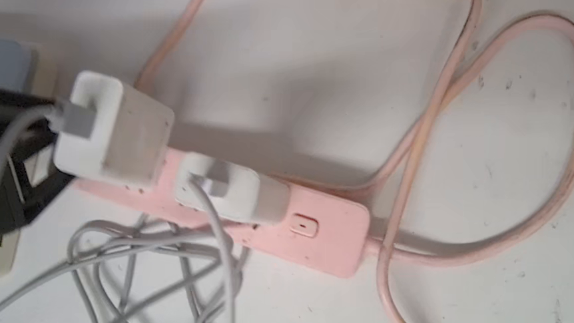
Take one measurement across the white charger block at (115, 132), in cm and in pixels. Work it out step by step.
Real span ≈ 5.0 cm
Edges: (101, 180), (129, 86)
Apparent span = √((129 - 101)² + (180 - 86)²) = 98 px
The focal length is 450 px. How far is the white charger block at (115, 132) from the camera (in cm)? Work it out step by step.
Distance from the camera = focal length × real span / apparent span = 450 × 5.0 / 98 = 23.0 cm
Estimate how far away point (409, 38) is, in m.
0.313
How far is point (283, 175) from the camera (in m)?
0.315
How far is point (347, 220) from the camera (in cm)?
27.9
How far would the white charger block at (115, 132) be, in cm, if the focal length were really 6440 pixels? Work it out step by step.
Distance from the camera = focal length × real span / apparent span = 6440 × 5.0 / 98 = 328.6 cm
